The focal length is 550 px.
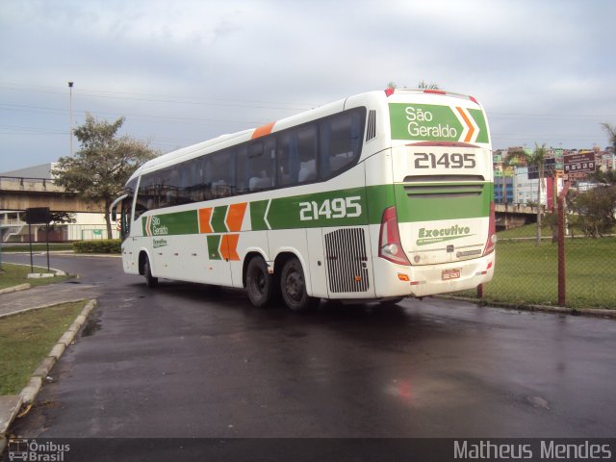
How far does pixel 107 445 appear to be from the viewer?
13.6 ft

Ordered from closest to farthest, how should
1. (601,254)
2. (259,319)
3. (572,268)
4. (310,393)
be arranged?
1. (310,393)
2. (259,319)
3. (572,268)
4. (601,254)

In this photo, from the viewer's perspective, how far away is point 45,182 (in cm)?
4669

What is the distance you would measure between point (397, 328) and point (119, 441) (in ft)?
16.3

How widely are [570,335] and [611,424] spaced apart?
3.51m

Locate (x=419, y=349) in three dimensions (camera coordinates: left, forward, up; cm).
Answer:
(-139, 684, -149)

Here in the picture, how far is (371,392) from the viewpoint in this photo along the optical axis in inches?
203

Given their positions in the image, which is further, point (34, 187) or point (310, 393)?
point (34, 187)

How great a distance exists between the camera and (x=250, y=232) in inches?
422

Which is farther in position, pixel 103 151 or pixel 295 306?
pixel 103 151

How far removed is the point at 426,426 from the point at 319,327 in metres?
4.36

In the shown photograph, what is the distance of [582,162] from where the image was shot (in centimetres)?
1127

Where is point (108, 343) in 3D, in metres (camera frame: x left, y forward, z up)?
(2.90, 7.93, -1.63)

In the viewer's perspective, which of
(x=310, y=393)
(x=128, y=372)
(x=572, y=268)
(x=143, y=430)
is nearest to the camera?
(x=143, y=430)

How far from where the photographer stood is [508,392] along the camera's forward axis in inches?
198

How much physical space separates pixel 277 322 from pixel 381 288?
216 cm

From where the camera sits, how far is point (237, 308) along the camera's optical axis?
440 inches

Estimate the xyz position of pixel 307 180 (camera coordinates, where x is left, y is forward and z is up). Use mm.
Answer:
(8, 9094, 843)

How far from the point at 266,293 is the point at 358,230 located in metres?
3.07

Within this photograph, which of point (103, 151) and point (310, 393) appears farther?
point (103, 151)

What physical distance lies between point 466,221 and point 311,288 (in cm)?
273

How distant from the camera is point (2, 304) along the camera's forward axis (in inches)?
481

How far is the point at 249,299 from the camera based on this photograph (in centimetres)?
1230
